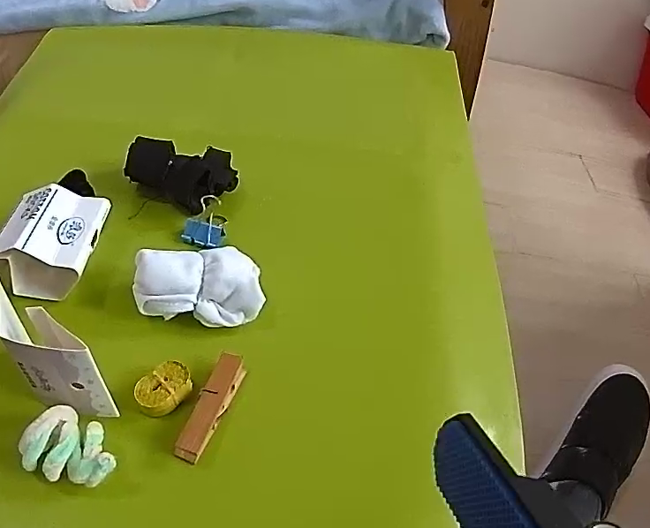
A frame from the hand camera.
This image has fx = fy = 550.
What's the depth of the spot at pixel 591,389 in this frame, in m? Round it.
Approximately 0.63 m.
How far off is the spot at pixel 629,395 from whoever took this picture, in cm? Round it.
Depth: 60 cm.
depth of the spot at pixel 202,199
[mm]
It's 352 mm away.
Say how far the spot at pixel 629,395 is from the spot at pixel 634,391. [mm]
About 10 mm.
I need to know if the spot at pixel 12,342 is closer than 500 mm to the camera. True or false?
true
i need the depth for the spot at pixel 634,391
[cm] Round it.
I'd estimate 60 cm.
